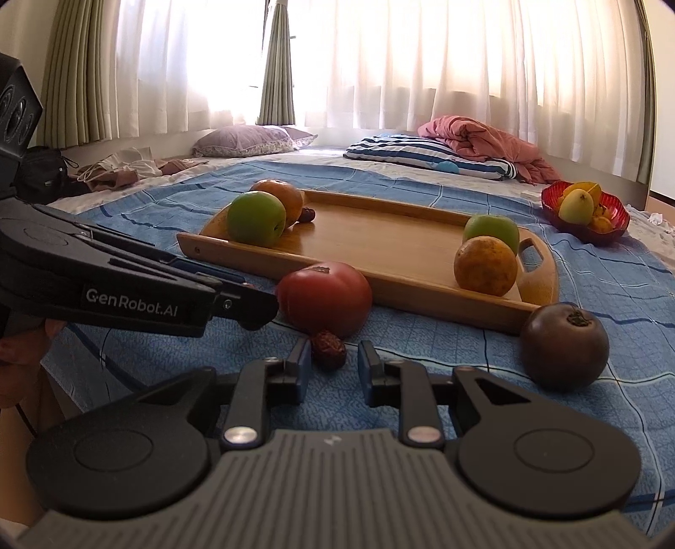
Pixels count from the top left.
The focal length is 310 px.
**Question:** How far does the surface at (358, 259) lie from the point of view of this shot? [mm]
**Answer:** I'd say 296 millimeters.

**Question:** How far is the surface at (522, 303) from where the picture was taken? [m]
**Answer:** The depth is 0.191 meters.

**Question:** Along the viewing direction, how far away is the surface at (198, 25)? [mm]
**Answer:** Roughly 1094 millimeters from the viewpoint.

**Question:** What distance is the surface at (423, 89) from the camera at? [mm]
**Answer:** Close to 1466 millimeters.

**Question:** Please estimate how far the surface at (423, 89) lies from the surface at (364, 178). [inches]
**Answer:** Just about 46.0 inches.

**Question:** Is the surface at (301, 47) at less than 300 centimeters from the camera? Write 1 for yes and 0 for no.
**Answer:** 1

